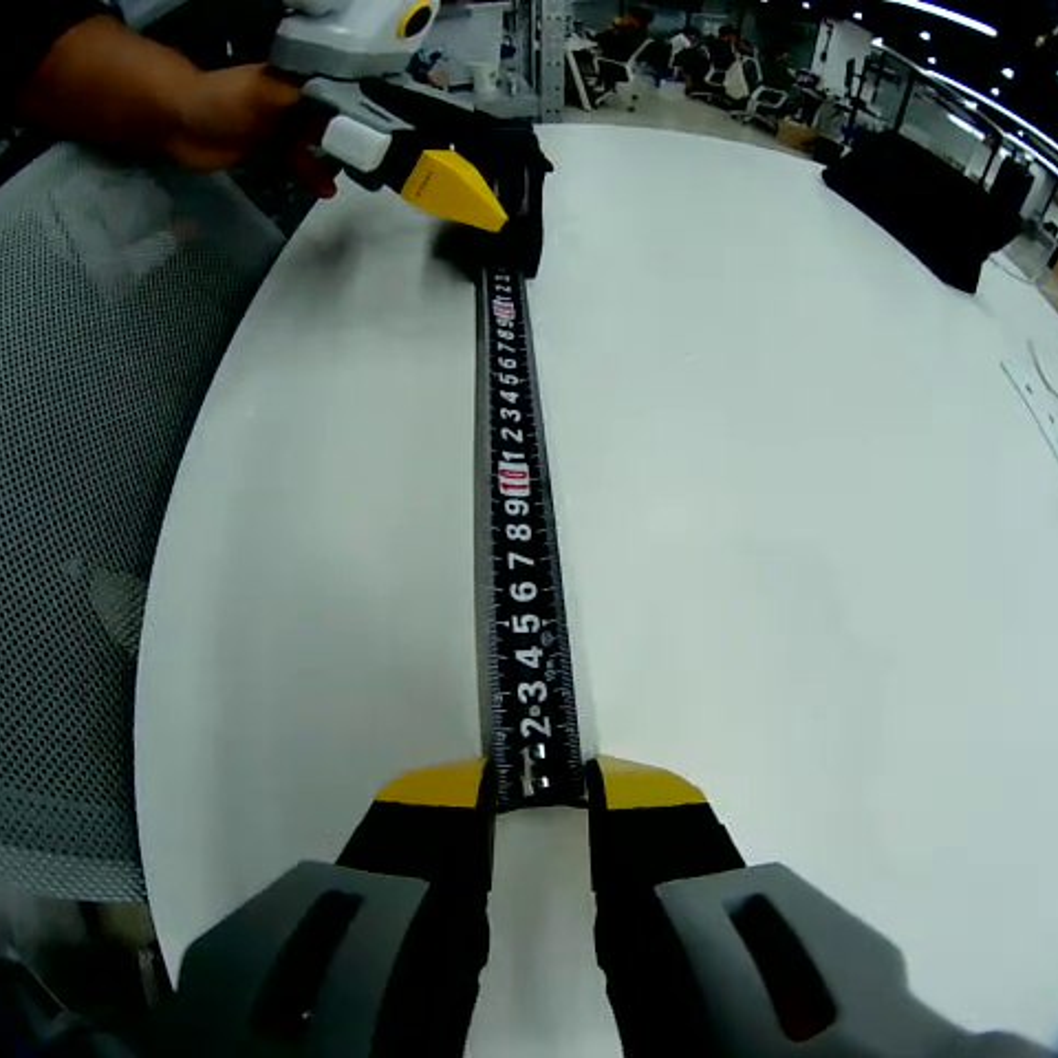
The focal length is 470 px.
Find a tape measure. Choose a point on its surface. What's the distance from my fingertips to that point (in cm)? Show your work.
Where the fingertips would meet: pixel (540, 755), depth: about 12.5 cm
Tape measure: pixel (536, 754), depth: about 11.2 cm
Forward = object depth - fingertip depth = 11.2 - 12.5 = -1.3 cm
Right of the fingertips: about -0.2 cm
Down from the fingertips: about -0.7 cm
Total distance = sqrt(forward^2 + right^2 + down^2) = sqrt((-1.3)^2 + (-0.2)^2 + (-0.7)^2) = 1.5 cm
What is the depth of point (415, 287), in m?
0.229
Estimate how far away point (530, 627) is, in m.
0.129
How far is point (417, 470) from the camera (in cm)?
17.3
